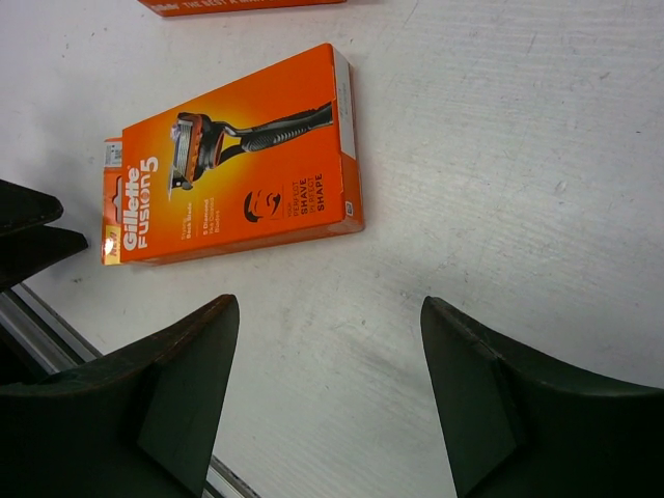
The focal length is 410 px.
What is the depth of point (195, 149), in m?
0.26
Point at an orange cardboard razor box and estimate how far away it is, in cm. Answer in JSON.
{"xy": [247, 166], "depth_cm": 23.6}
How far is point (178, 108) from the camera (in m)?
0.27
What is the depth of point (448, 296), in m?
0.20
